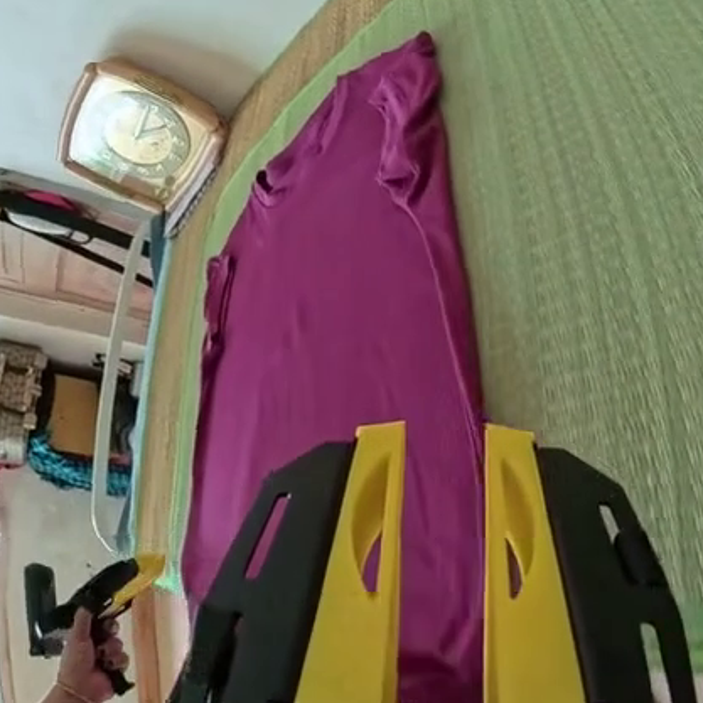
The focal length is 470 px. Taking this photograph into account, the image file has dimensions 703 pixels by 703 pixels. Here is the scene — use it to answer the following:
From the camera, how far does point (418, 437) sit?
1.028ft

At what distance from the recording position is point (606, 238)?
24.0 centimetres

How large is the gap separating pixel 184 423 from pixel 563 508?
2.589ft

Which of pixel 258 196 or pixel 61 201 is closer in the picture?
pixel 258 196

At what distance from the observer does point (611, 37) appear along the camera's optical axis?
0.28 m

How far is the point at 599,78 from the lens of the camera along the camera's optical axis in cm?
27.5

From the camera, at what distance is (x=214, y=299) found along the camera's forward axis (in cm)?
75.6

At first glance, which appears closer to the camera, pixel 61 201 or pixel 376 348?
pixel 376 348

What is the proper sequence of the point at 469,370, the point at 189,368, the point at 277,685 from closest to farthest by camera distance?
1. the point at 277,685
2. the point at 469,370
3. the point at 189,368

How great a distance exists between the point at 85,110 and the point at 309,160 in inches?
29.75

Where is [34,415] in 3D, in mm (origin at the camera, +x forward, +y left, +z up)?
(2039, 1555, -236)

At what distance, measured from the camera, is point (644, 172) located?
0.753 ft

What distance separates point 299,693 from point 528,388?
0.753 ft

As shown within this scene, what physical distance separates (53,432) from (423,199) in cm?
244.7

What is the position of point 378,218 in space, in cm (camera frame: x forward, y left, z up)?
(43.4, -2.2, 12.4)

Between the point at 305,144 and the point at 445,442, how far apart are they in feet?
1.58

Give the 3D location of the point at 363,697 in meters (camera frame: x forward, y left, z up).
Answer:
(0.054, 0.000, -0.048)

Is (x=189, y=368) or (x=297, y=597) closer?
(x=297, y=597)

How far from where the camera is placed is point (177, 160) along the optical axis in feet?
3.71

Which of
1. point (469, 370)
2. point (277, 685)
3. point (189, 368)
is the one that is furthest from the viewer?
point (189, 368)

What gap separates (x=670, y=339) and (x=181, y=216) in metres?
1.20

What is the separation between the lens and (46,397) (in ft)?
7.17

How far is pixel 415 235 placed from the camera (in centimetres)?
37.9
